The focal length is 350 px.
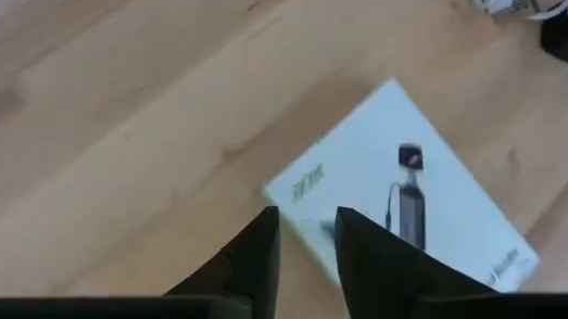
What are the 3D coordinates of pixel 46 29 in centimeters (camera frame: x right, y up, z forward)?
(-10.7, 5.8, 15.7)

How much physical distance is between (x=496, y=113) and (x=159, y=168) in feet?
0.593

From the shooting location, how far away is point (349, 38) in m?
0.186

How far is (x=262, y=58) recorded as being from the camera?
17.5 cm

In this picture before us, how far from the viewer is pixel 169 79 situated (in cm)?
16.4

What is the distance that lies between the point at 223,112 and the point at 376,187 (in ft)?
0.270

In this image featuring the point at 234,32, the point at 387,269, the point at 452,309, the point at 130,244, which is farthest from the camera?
the point at 234,32

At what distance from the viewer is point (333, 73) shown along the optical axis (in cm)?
18.1

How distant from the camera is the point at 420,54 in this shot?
193 mm

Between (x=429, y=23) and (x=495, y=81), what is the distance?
5.0 centimetres

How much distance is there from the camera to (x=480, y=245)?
17.9 cm

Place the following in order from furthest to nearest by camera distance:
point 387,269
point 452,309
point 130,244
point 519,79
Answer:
point 519,79 → point 130,244 → point 387,269 → point 452,309

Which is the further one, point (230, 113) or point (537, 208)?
point (537, 208)

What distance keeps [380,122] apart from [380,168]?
0.024 meters

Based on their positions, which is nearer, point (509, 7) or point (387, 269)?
point (387, 269)

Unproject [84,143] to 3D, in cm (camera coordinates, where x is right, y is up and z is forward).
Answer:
(-8.7, 0.7, 15.3)

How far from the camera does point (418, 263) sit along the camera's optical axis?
0.070 meters

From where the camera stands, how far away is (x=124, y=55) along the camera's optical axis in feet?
0.532

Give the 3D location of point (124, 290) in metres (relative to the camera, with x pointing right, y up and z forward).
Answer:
(-0.067, -0.055, 0.147)

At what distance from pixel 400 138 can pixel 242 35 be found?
0.094 metres

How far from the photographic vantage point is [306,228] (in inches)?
6.44

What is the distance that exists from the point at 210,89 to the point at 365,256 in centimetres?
11.7

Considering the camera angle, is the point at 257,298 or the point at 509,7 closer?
the point at 257,298
